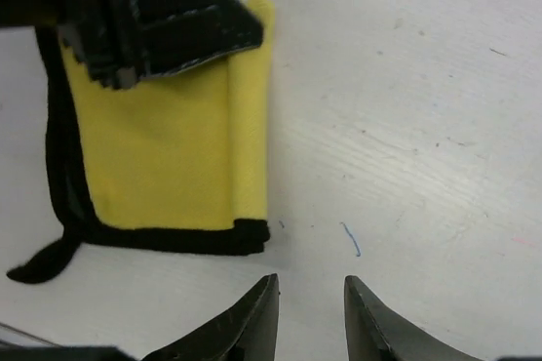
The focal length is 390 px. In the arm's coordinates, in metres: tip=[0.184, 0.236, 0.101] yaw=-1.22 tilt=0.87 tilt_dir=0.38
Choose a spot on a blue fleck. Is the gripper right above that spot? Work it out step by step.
Blue fleck: pixel (359, 253)
Spot straight below the gripper: (317, 266)
Offset right in the image ≈ 0.027 m
Offset up in the image ≈ 0.008 m
Image right, in the arm's axes = (cos(yaw), sin(yaw)) = (cos(-1.22), sin(-1.22)) = (0.344, -0.939)
Image up, in the arm's axes = (-sin(yaw), cos(yaw)) = (0.939, 0.344)
Move = offset right × image right + offset up × image up = 0.027 × (0.344, -0.939) + 0.008 × (0.939, 0.344) = (0.017, -0.023) m
New position = tip + move = (0.184, 0.236) + (0.017, -0.023) = (0.201, 0.213) m
Length of the move = √(0.017² + (-0.023)²) = 0.029 m
Lined up (within 0.02 m)? 0.029 ≥ 0.02, so no
